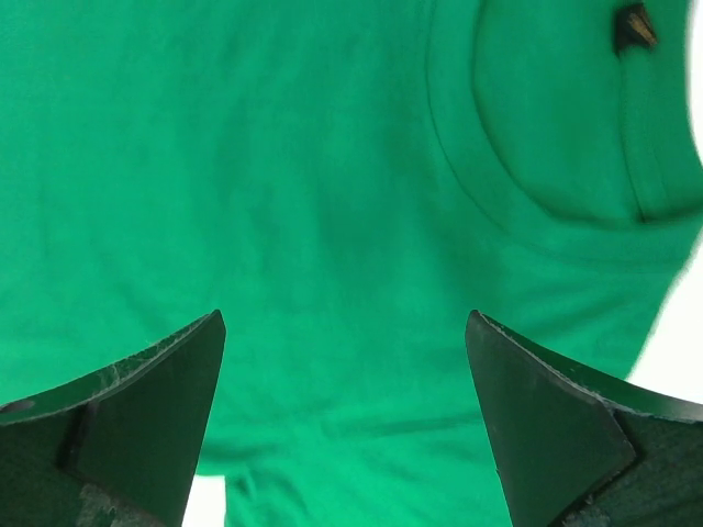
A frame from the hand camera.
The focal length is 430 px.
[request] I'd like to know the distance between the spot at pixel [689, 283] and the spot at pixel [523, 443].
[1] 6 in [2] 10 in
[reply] 1
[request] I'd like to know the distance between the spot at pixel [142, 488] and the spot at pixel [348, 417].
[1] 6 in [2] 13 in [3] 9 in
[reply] 1
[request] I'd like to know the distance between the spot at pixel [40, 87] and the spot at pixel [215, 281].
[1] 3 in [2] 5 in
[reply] 2
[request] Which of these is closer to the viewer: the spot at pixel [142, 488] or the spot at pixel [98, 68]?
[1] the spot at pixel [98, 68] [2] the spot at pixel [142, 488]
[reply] 2
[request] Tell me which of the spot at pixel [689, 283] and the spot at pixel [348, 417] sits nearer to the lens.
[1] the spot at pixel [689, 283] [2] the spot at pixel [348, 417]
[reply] 1
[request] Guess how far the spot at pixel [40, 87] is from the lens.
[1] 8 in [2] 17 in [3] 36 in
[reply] 1
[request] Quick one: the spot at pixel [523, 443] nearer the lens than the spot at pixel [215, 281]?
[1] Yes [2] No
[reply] 1
